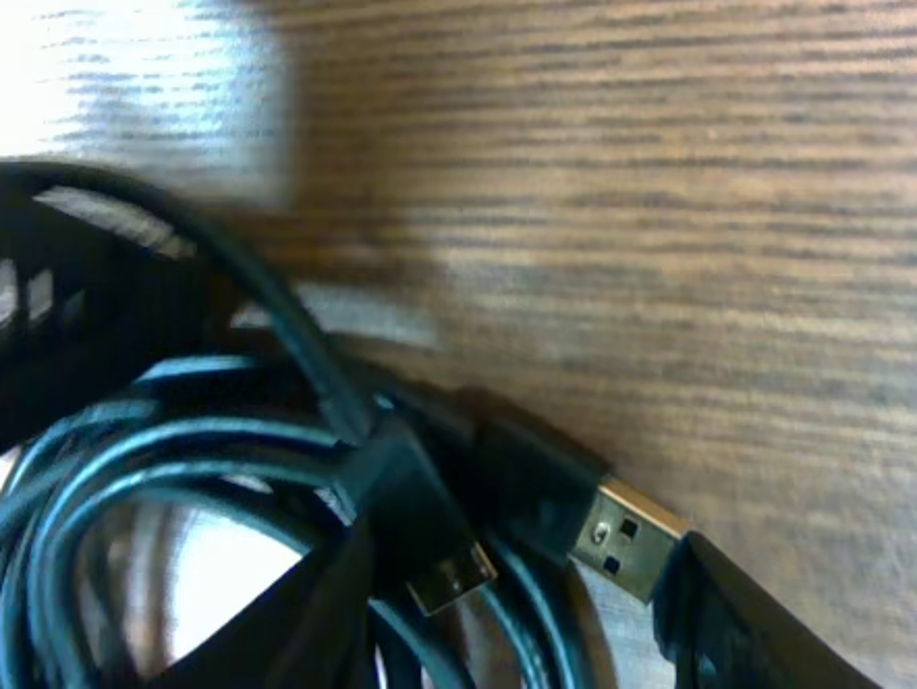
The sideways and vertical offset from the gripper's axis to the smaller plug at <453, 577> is 1 cm left and 0 cm down.
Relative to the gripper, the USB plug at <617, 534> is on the right.
